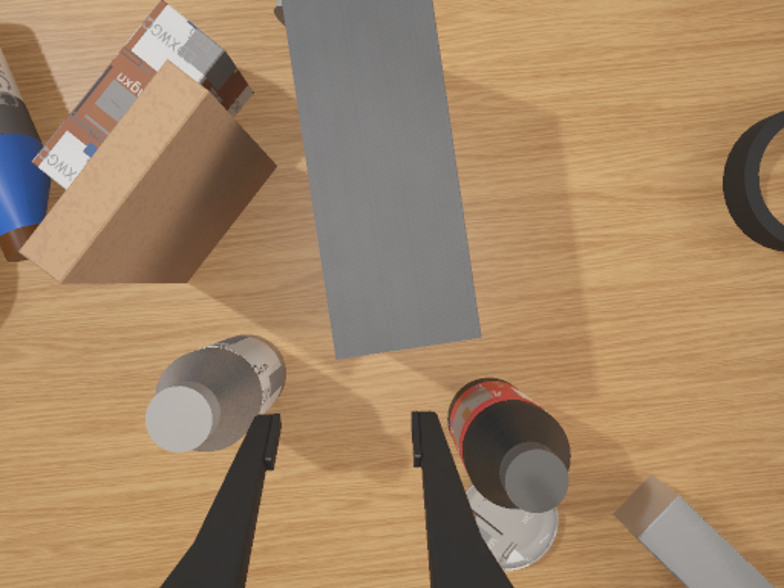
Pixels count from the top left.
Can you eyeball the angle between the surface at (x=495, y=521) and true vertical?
Approximately 90°

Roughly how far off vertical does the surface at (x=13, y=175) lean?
Approximately 41°

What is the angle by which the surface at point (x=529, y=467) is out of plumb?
Approximately 90°

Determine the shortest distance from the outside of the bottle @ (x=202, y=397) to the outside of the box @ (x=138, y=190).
Approximately 46 mm

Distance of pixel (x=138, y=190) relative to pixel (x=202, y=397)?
Approximately 94 mm

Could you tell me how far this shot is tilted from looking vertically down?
Approximately 1°

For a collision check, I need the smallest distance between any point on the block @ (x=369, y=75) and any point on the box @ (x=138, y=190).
Approximately 32 mm

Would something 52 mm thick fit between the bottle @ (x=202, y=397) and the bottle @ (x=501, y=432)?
Yep

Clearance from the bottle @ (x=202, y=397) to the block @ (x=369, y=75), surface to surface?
Approximately 48 mm

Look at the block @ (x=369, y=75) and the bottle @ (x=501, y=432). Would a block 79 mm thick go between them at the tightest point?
Nope

